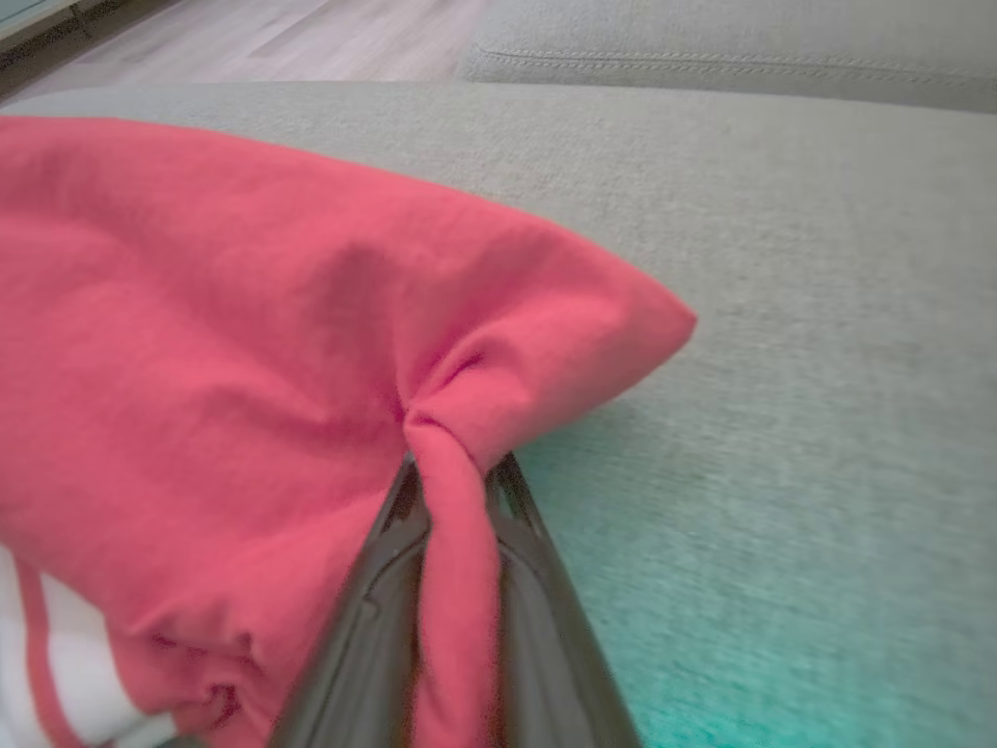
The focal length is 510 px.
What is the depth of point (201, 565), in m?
0.086
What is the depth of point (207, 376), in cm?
10.1
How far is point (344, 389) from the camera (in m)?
0.101
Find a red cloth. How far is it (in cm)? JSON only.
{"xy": [153, 323], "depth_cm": 10.9}
